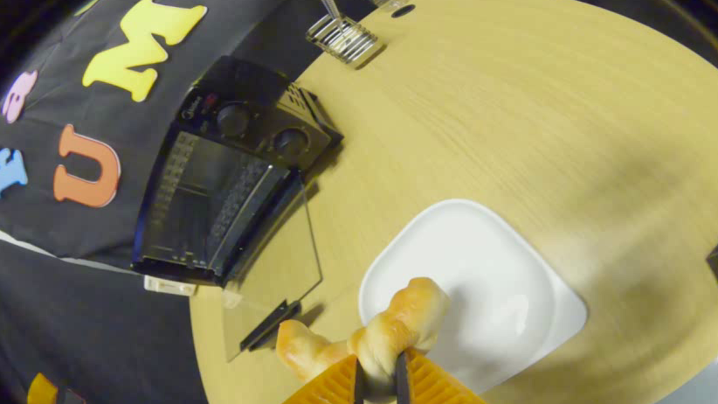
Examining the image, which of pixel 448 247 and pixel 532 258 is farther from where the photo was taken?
pixel 448 247

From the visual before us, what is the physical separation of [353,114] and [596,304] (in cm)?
34.0

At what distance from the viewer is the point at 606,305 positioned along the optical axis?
102 mm

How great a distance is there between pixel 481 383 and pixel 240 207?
0.369m

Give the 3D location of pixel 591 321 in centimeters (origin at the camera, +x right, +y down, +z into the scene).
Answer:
(13.5, 7.1, 10.5)

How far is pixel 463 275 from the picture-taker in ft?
0.583

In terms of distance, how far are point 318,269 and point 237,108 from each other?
0.690ft

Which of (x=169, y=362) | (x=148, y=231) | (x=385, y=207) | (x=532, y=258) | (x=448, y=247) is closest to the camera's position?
(x=532, y=258)

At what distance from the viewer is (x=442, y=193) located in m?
0.216

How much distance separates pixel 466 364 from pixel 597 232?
0.430 feet

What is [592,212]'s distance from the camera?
12.9cm

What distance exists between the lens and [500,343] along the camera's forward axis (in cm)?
13.9

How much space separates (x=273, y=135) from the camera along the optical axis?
0.286m

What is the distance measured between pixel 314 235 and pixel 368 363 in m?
0.221

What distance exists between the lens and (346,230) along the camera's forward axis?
11.06 inches

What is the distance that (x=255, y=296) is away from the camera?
0.387 m

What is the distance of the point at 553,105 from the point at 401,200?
0.163 m

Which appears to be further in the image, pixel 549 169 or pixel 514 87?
pixel 514 87

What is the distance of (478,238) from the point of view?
180 mm

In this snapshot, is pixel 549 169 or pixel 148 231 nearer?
pixel 549 169

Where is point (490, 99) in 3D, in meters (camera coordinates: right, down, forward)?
(0.111, -0.107, 0.212)

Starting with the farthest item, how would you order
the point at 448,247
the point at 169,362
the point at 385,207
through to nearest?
the point at 169,362, the point at 385,207, the point at 448,247

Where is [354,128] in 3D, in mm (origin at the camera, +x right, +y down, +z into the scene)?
(-7, -104, 335)
